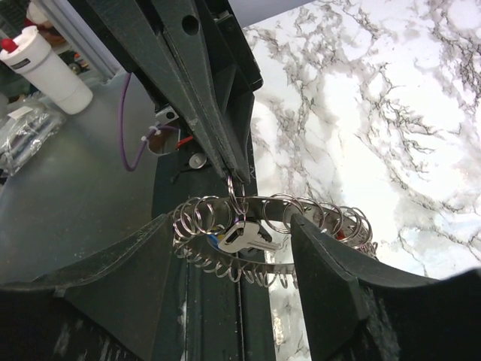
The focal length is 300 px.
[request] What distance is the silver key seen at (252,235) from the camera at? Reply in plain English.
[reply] 0.169 meters from the camera.
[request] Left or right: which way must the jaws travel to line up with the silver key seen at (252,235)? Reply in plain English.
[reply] From what I can see, right.
